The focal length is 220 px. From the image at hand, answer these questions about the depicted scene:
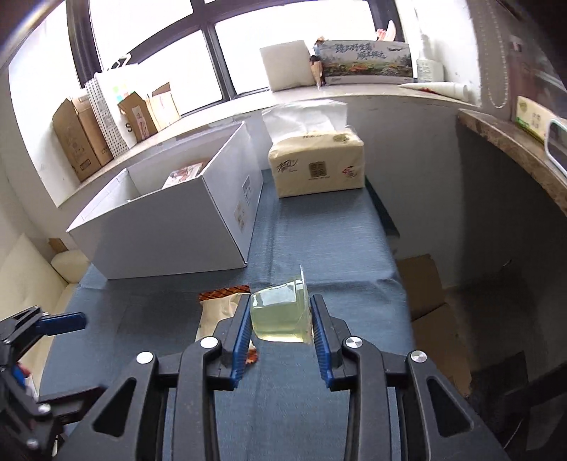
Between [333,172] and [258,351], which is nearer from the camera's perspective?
[258,351]

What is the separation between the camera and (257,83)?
0.756 metres

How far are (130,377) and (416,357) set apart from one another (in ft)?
0.352

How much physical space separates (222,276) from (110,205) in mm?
297

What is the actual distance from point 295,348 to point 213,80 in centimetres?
105.3

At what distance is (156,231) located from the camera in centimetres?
21.4

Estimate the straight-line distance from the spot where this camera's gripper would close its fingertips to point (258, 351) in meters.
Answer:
0.076

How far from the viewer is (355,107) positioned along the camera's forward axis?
12.88 inches

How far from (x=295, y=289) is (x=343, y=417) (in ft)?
0.369

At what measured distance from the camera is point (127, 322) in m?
0.227

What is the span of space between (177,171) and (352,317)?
1.107ft

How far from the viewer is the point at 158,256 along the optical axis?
0.801ft

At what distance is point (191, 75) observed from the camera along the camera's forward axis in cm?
71.6

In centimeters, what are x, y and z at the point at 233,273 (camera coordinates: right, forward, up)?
(-5.3, 24.9, -3.2)

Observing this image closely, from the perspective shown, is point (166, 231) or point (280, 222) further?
point (280, 222)

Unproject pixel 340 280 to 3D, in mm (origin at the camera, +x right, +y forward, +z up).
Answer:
(60, 209, -35)

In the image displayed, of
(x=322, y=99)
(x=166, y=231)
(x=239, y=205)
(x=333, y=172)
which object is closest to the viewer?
(x=166, y=231)

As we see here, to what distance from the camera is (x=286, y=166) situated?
29.4 cm

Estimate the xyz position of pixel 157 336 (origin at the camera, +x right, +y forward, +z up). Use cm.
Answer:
(-14.0, 20.6, -10.4)

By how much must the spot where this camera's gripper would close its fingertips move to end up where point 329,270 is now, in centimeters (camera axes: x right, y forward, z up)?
(5.1, 9.2, 1.0)

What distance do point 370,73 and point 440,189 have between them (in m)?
0.413

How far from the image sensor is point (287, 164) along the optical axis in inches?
11.47

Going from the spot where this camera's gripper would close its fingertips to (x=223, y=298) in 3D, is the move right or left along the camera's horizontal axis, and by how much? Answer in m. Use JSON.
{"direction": "left", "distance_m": 0.056}

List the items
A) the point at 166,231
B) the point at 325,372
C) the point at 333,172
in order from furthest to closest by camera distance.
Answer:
the point at 333,172
the point at 166,231
the point at 325,372

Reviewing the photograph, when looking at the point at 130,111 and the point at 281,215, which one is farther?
the point at 130,111

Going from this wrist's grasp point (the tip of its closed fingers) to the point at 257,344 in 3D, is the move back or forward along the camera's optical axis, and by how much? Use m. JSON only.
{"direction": "forward", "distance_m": 0.051}

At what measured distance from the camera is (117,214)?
7.71 inches
